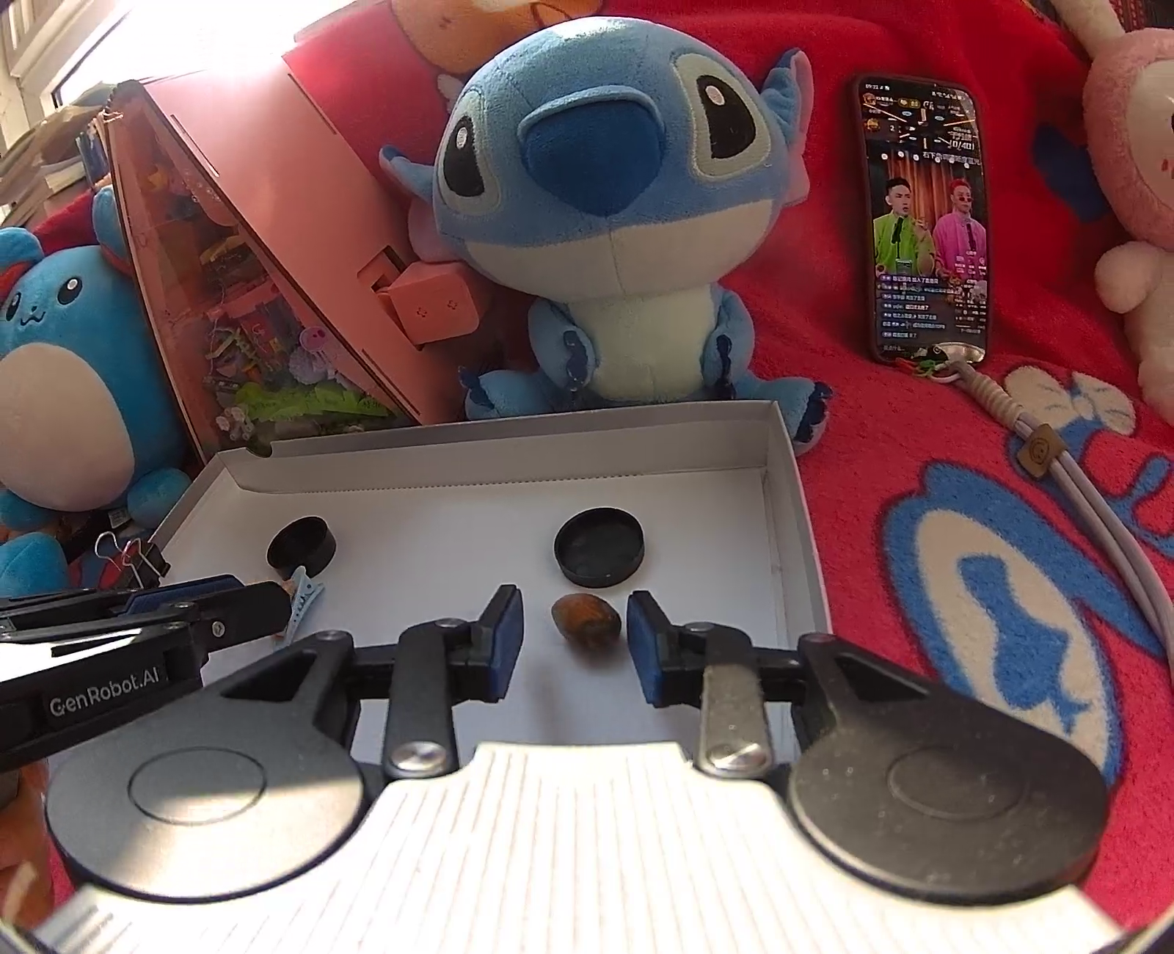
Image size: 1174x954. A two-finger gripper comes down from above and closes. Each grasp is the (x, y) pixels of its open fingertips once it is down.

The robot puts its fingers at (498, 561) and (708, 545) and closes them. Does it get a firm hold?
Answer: Yes

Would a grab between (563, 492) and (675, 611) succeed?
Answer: No

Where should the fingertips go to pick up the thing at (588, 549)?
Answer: [[530, 570], [673, 533]]

